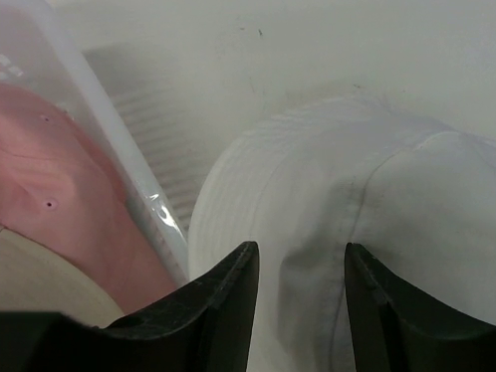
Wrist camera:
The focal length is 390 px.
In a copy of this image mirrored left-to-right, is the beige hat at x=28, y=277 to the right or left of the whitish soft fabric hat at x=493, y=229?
right
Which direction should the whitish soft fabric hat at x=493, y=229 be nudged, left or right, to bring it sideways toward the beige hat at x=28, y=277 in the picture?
left
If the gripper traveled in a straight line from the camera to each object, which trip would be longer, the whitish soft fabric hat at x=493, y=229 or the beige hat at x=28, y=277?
the beige hat
